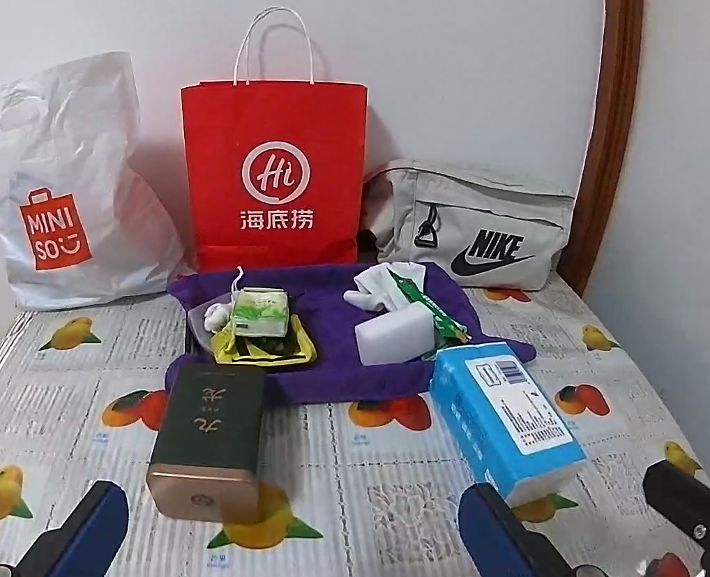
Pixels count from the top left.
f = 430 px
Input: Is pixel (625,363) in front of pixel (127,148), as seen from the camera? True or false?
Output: False.
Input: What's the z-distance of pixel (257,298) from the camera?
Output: It's 0.451m away.
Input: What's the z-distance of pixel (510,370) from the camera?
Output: Roughly 0.395m.
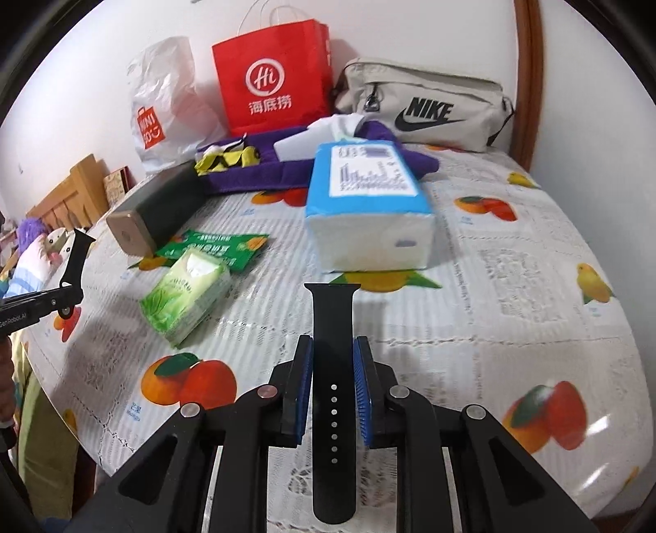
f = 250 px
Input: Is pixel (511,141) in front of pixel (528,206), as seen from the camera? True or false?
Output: False.
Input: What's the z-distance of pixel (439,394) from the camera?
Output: It's 0.125m away.
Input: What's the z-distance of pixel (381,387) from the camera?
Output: Roughly 0.079m.
